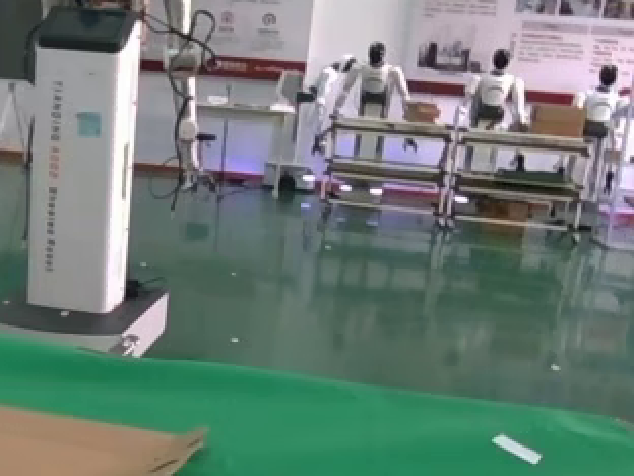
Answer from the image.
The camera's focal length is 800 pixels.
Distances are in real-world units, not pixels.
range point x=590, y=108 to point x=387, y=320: 3.02 m.
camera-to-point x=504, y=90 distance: 6.11 m.
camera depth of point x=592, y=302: 4.50 m.
